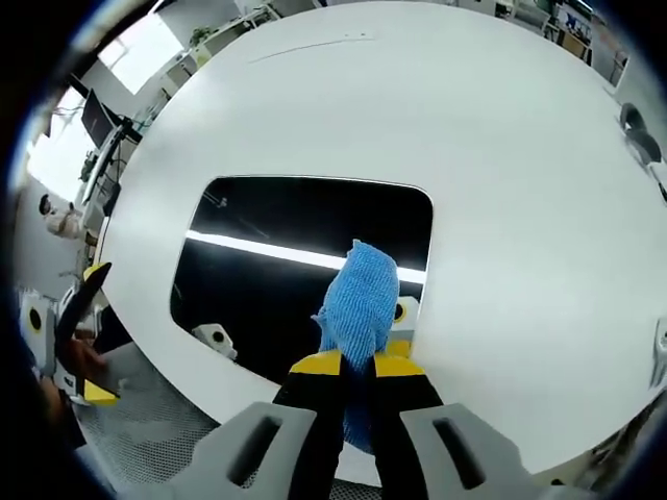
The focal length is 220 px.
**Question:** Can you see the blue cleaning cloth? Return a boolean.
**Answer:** True

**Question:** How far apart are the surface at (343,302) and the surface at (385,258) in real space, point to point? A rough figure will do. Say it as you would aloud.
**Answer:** Thirty-two millimetres.

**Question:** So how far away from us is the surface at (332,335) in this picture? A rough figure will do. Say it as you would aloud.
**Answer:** One hundred five millimetres.

